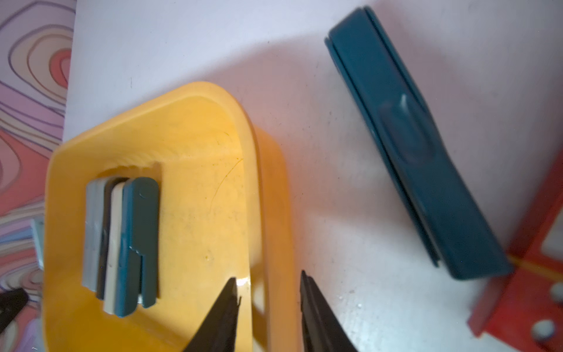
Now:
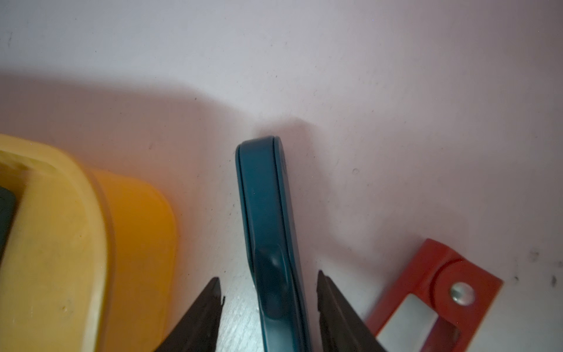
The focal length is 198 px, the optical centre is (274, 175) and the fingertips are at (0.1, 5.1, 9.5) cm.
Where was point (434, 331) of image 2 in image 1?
out of view
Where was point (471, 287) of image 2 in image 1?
out of view
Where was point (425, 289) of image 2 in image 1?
out of view
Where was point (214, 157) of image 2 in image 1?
[298, 81]
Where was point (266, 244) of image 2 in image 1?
[387, 99]
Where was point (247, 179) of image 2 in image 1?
[345, 51]
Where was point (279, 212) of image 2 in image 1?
[392, 62]
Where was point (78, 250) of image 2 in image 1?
[206, 209]
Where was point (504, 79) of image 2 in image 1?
out of view
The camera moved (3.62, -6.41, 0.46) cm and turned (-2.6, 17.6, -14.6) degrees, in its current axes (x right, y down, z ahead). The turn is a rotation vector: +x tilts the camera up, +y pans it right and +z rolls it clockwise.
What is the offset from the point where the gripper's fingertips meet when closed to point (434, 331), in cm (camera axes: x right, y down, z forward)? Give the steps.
Same point in image 1: out of view, so can't triangulate
Depth ≈ 10.5 cm
Right of the camera ≈ 8.6 cm
Down from the camera ≈ 7.7 cm
From the fingertips = (right, down, depth) − fingertips = (8.6, 7.7, 10.5) − (0.1, 5.1, 9.5) = (8.5, 2.6, 1.0) cm
Would the fingertips close on that exact spot? no
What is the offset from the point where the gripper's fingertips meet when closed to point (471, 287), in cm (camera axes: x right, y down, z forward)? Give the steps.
Same point in image 1: out of view, so can't triangulate
Depth ≈ 9.1 cm
Right of the camera ≈ 9.1 cm
Down from the camera ≈ 4.8 cm
From the fingertips = (right, down, depth) − fingertips = (9.1, 4.8, 9.1) − (0.1, 5.1, 9.5) = (9.0, -0.3, -0.4) cm
Would the fingertips close on that exact spot? no
